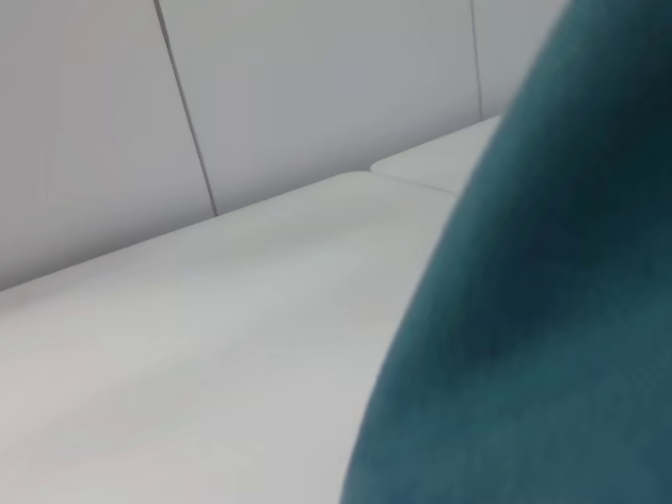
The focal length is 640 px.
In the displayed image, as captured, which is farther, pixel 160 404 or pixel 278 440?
pixel 160 404

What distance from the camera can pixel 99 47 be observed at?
612 mm

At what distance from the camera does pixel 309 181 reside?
0.76 metres

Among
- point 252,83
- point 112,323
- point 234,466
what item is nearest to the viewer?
point 234,466

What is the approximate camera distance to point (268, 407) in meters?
0.36

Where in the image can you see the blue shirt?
(548, 315)

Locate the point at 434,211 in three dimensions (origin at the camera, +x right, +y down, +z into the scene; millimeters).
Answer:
(89, -37, 583)

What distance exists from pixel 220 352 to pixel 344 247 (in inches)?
6.38

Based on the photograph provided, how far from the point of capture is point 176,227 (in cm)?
69.5

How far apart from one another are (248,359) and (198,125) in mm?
351

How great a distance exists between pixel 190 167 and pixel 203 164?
0.050 ft

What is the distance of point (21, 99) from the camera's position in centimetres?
59.2

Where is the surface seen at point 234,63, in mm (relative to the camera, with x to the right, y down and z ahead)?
(-107, -198, 683)

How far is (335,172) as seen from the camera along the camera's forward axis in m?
0.78

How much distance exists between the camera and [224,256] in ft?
1.91

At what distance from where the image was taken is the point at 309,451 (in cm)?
31.9

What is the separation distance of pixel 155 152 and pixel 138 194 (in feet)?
0.15

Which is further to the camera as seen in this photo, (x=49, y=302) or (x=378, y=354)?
(x=49, y=302)
